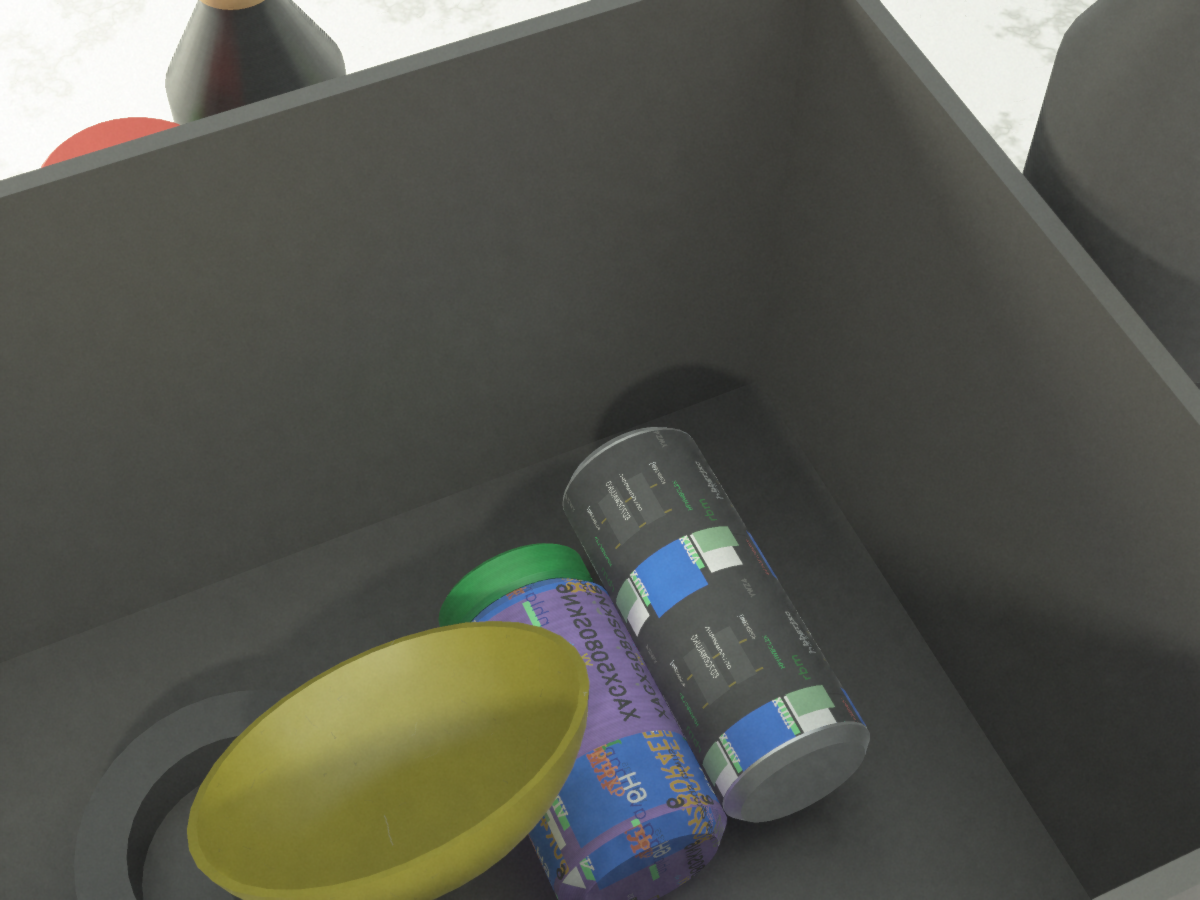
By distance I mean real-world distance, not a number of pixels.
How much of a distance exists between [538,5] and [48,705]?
0.411 m

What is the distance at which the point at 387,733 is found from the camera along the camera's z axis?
0.562 metres

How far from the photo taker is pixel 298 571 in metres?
0.656

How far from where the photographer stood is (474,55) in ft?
1.658

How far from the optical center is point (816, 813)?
1.974 feet

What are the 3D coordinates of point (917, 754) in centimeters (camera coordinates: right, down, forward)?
(11.2, 10.7, 61.5)

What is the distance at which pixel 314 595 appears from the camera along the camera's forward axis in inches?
25.61

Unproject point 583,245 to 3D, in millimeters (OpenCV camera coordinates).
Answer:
(-6, -69, 594)

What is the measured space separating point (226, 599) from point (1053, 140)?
34.2 centimetres

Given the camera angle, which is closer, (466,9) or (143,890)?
(143,890)

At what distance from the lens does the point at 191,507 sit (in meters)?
0.612

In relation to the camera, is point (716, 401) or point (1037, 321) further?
point (716, 401)

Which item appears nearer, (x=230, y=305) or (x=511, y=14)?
(x=230, y=305)

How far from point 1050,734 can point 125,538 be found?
32.1 cm

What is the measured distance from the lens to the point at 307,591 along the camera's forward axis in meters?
0.652

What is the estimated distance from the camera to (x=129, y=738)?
2.024 ft

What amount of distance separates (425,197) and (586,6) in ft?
0.254
